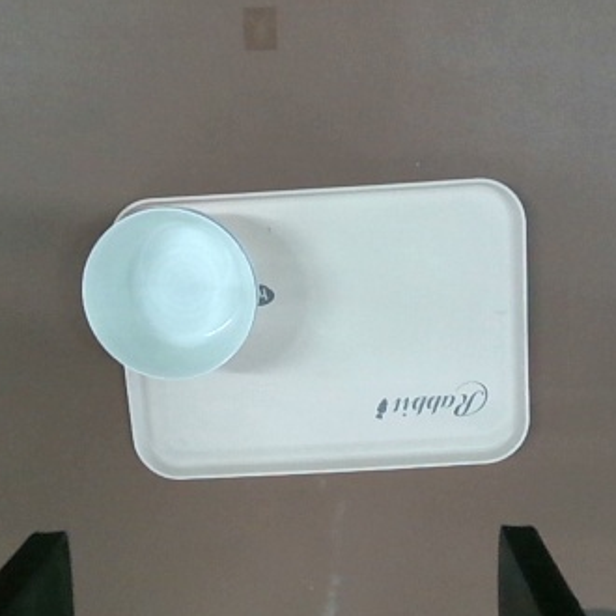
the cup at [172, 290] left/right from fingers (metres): left: 0.11
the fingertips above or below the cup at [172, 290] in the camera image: below
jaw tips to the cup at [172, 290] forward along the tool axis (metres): 0.38
